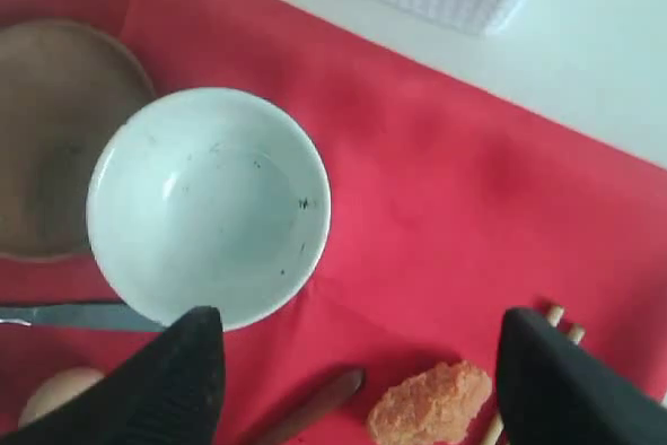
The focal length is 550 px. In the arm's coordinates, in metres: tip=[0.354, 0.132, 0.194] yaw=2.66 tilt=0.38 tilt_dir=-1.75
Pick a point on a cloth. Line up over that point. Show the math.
Cloth: at (477, 209)
Going straight down, the gripper lands at: (395, 251)
Error right in the image: about 0.048 m
Error up in the image: about 0.025 m
Image right, in the arm's axes = (cos(yaw), sin(yaw)) = (cos(2.66), sin(2.66)) = (-0.886, 0.463)
Image up, in the arm's axes = (-sin(yaw), cos(yaw)) = (-0.463, -0.886)
Move = error right * image right + error up * image up = 0.048 * (-0.886, 0.463) + 0.025 * (-0.463, -0.886) = (-0.054, 0.000) m
New position = tip + move = (0.354, 0.132) + (-0.054, 0.000) = (0.300, 0.132) m
Distance to move = sqrt((-0.054)^2 + 0.000^2) = 0.054 m
Lined up to begin with (within 0.02 m)? 0.054 >= 0.02, so no
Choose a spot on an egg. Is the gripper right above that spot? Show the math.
Egg: at (63, 386)
Going straight down, the gripper lands at: (395, 251)
Error right in the image: about -0.180 m
Error up in the image: about -0.076 m
Image right, in the arm's axes = (cos(yaw), sin(yaw)) = (cos(2.66), sin(2.66)) = (-0.886, 0.463)
Image up, in the arm's axes = (-sin(yaw), cos(yaw)) = (-0.463, -0.886)
Move = error right * image right + error up * image up = -0.180 * (-0.886, 0.463) + (-0.076) * (-0.463, -0.886) = (0.195, -0.016) m
New position = tip + move = (0.354, 0.132) + (0.195, -0.016) = (0.549, 0.116) m
Distance to move = sqrt(0.195^2 + (-0.016)^2) = 0.196 m
Lined up (within 0.02 m)? 0.196 >= 0.02, so no
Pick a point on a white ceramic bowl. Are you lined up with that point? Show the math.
White ceramic bowl: at (209, 197)
Going straight down, the gripper lands at: (395, 251)
Error right in the image: about -0.112 m
Error up in the image: about 0.029 m
Image right, in the arm's axes = (cos(yaw), sin(yaw)) = (cos(2.66), sin(2.66)) = (-0.886, 0.463)
Image up, in the arm's axes = (-sin(yaw), cos(yaw)) = (-0.463, -0.886)
Move = error right * image right + error up * image up = -0.112 * (-0.886, 0.463) + 0.029 * (-0.463, -0.886) = (0.086, -0.078) m
New position = tip + move = (0.354, 0.132) + (0.086, -0.078) = (0.440, 0.054) m
Distance to move = sqrt(0.086^2 + (-0.078)^2) = 0.116 m
Lined up (within 0.02 m)? 0.116 >= 0.02, so no
